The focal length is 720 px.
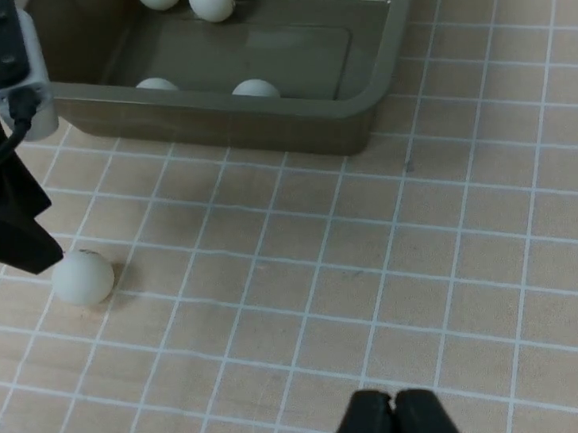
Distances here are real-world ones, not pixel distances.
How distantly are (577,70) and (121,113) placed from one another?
350 mm

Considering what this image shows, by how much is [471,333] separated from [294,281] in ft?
0.427

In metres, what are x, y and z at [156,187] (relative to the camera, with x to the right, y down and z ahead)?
(-0.102, -0.022, 0.581)

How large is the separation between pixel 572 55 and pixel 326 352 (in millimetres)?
307

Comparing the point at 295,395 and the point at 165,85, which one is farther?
the point at 165,85

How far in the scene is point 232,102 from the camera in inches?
19.25

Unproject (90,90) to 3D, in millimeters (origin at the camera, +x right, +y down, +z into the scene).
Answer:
(-135, -86, 520)

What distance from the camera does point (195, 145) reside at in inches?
23.39

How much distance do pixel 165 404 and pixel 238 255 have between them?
116mm

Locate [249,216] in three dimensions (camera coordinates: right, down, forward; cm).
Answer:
(-2.9, 0.0, 54.8)

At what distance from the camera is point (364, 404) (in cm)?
10.6

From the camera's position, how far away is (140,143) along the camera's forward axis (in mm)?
608

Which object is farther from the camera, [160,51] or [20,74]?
[160,51]

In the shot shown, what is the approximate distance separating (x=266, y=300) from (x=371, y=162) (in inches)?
5.28

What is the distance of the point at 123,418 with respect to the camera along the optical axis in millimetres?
488

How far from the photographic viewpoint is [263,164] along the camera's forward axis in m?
0.570

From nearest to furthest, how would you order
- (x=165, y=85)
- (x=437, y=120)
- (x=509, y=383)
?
1. (x=509, y=383)
2. (x=437, y=120)
3. (x=165, y=85)

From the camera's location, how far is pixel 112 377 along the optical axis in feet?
1.658

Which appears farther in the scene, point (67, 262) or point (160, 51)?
point (160, 51)

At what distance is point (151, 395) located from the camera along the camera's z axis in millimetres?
491

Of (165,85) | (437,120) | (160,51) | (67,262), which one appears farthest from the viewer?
(160,51)

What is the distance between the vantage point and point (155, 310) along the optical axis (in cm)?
52.5

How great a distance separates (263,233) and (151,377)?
129mm
